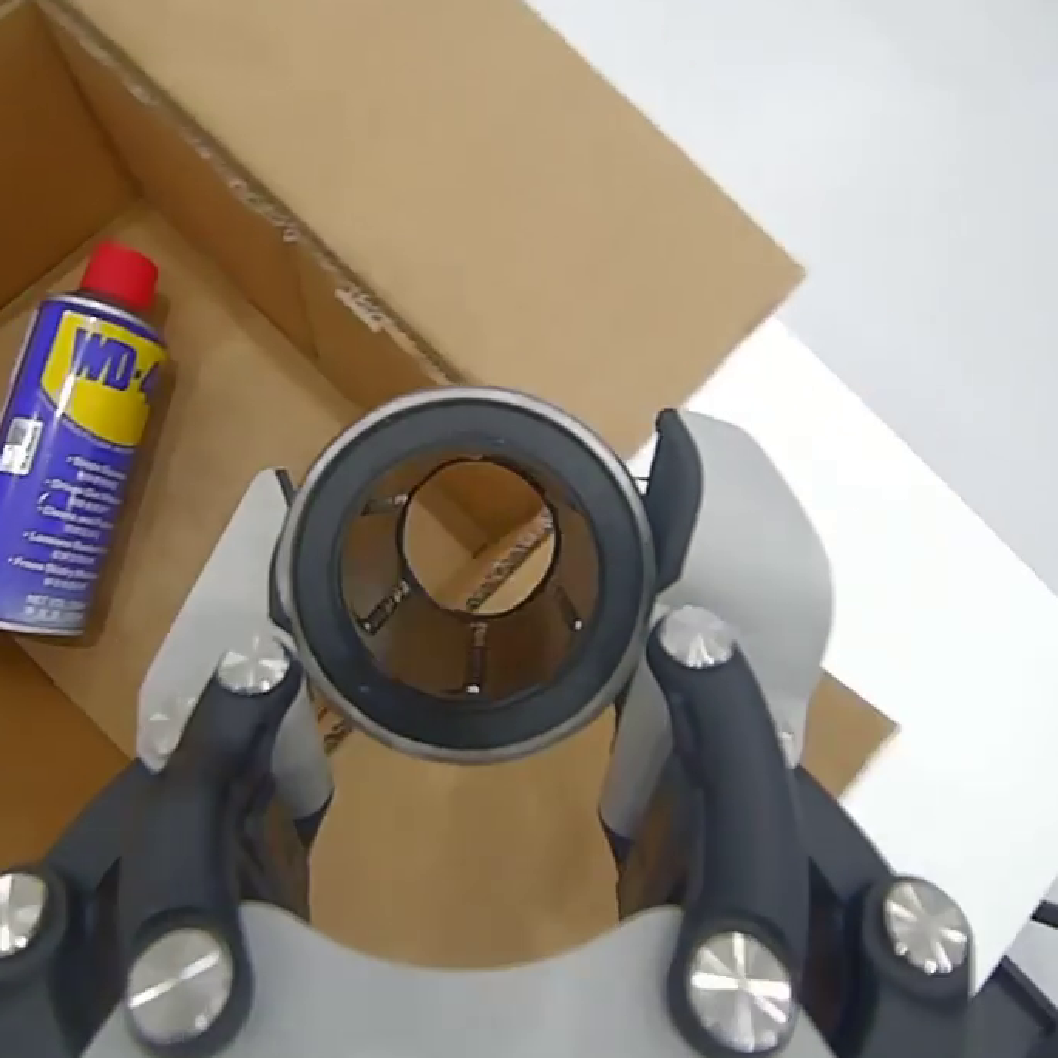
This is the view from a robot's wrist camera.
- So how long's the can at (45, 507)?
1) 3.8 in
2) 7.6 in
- 2)
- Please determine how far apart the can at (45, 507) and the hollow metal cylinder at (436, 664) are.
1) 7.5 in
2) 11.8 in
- 2)
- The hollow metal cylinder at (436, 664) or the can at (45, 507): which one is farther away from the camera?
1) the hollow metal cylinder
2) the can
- 2)
